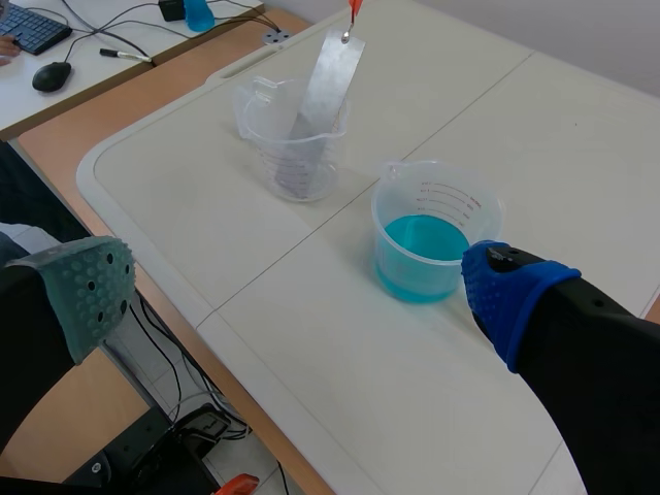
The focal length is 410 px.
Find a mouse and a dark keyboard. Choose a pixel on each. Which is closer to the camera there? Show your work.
Mouse: at (52, 76), depth ≈ 86.5 cm
Dark keyboard: at (35, 31), depth ≈ 98.3 cm
Comparison: 86.5 < 98.3
Answer: mouse
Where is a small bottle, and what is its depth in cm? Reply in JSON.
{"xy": [200, 21], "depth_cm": 98.6}
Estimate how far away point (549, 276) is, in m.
0.085
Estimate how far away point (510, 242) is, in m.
0.367
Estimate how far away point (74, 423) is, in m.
0.490
